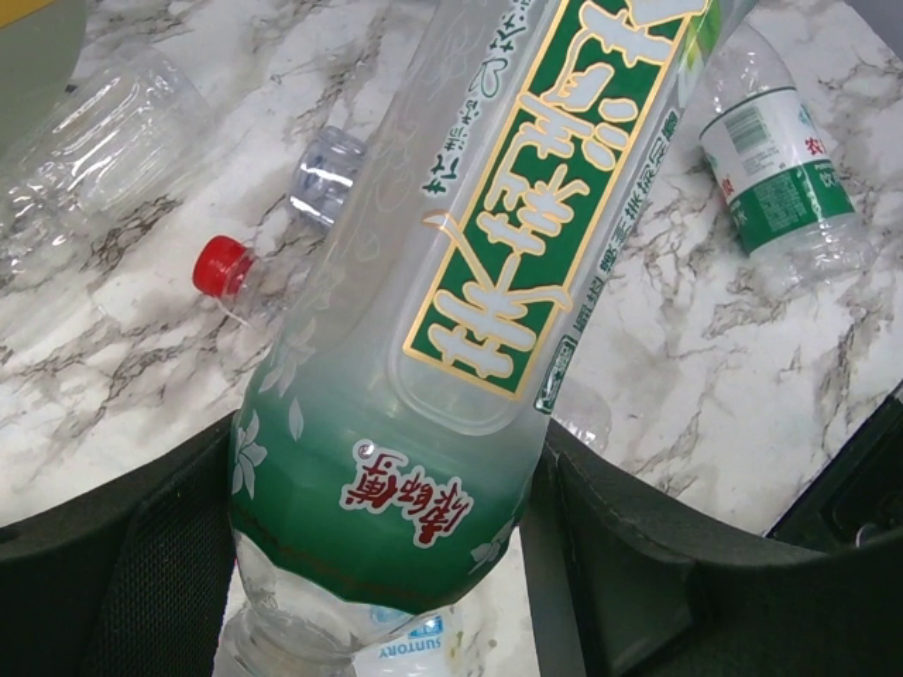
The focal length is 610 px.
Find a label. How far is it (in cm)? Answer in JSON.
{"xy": [761, 141], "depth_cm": 38.7}
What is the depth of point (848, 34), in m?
0.51
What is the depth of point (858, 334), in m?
0.43
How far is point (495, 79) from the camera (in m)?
0.10
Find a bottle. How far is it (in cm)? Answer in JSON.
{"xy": [799, 222], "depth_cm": 37.5}
